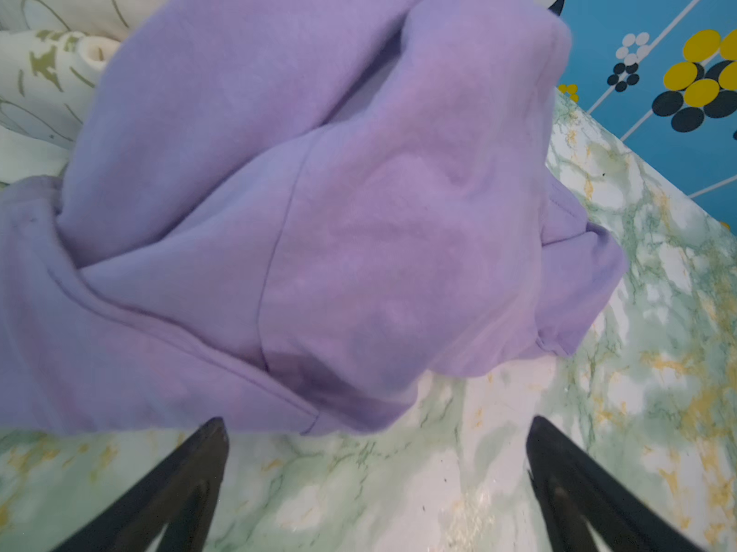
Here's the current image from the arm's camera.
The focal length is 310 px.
Work out how far the spot at pixel (262, 119) is from the camera's viewpoint.
Answer:
It's about 0.088 metres away.
Work out how far the spot at pixel (335, 29) is from the camera's viewpoint.
Answer:
It's about 0.084 metres away.
Work out how far the spot at pixel (246, 512) is from the camera's viewpoint.
Answer:
It's about 0.154 metres away.
Work out how far the spot at pixel (463, 444) is from the camera's viewpoint.
Answer:
It's about 0.189 metres away.
Work out how far the spot at pixel (58, 322) is from the camera's viewpoint.
Answer:
It's about 0.096 metres away.
Work out how far the spot at pixel (43, 251) is from the camera's viewpoint.
Answer:
It's about 0.093 metres away.
how far is it the spot at pixel (246, 512) to the spot at pixel (262, 119)
Answer:
0.163 metres
